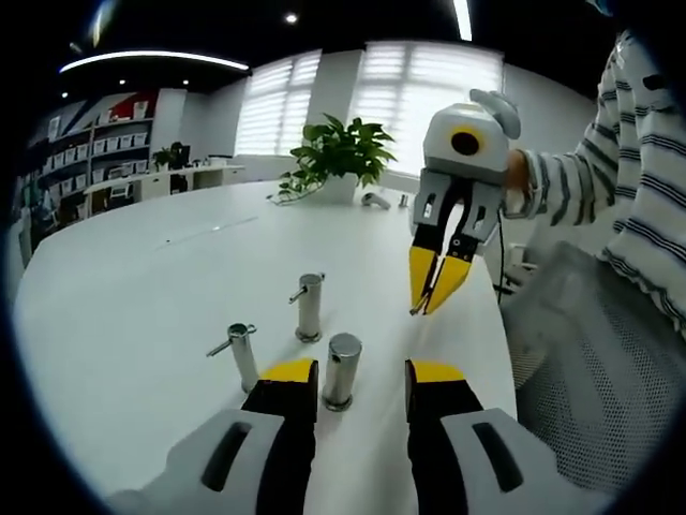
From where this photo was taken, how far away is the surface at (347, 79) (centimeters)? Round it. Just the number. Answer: 217
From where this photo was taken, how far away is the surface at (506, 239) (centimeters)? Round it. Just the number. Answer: 197
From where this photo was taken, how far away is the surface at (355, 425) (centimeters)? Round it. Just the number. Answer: 13
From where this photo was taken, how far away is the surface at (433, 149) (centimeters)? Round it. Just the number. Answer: 17
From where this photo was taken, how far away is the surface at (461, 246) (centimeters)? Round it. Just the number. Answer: 16
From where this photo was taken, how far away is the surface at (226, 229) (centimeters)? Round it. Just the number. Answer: 43
